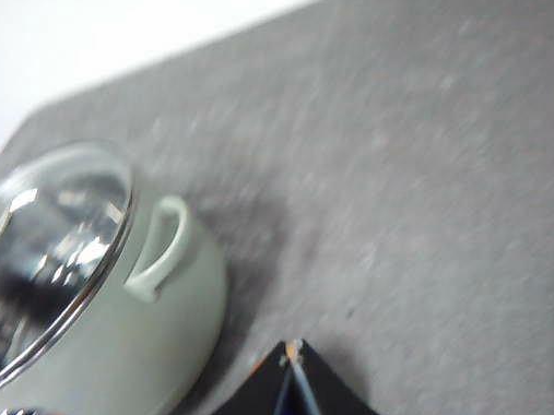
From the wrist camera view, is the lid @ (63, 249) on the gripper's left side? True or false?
True.
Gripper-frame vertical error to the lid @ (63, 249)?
Down 8.1 cm.
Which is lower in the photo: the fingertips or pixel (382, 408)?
Pixel (382, 408).
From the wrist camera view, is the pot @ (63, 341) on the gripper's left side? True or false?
True.
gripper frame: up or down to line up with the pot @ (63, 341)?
Down.
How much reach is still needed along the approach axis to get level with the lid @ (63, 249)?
30.2 cm.
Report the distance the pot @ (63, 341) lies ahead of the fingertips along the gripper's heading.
14.1 cm.
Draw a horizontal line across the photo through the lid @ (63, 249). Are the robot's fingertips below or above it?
Below.
